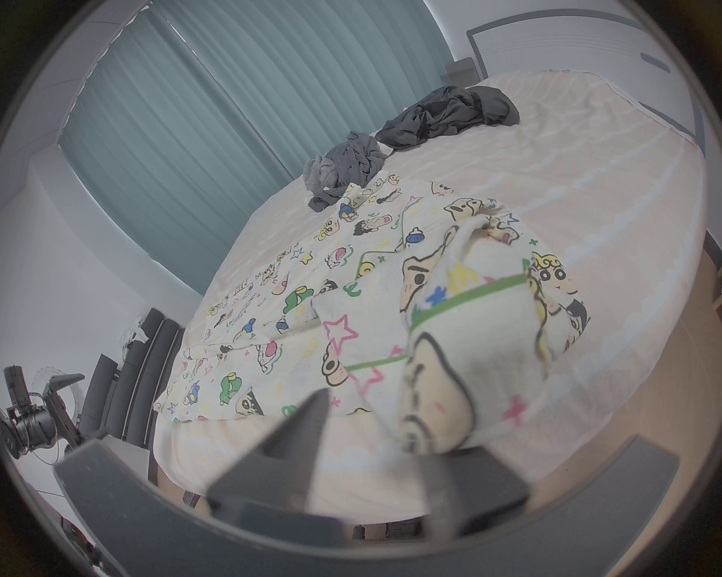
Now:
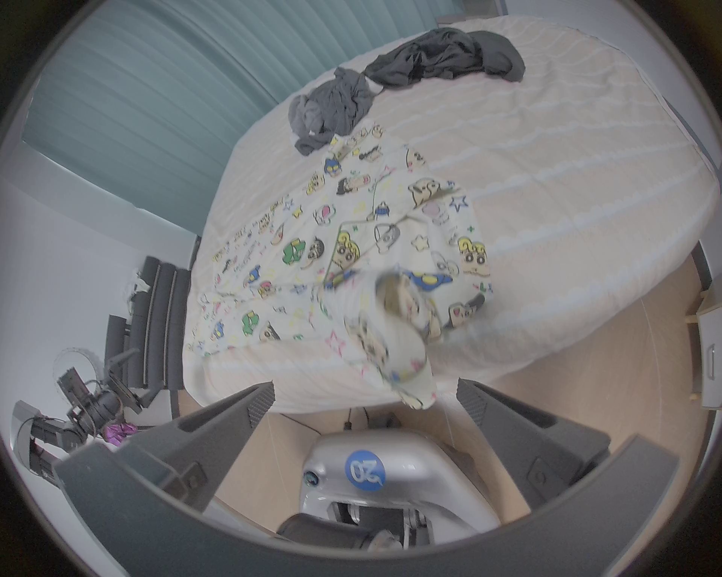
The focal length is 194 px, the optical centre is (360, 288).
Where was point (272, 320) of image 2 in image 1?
[256, 386]
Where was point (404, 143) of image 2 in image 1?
[425, 180]
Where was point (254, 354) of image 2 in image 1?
[229, 433]
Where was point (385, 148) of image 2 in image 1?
[405, 188]
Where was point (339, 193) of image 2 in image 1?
[356, 234]
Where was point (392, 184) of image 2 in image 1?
[424, 208]
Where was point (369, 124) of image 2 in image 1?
[384, 175]
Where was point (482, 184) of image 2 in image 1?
[522, 201]
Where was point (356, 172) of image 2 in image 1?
[375, 214]
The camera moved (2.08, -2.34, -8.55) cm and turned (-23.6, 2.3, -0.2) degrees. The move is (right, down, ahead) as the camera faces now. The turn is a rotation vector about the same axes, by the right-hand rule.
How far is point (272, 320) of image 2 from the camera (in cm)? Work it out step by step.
Match in image 1: (256, 386)
Lens distortion: too large to triangulate
Depth ≈ 28.1 cm
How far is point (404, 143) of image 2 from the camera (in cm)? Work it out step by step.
Match in image 1: (425, 180)
Lens distortion: too large to triangulate
Depth ≈ 27.3 cm
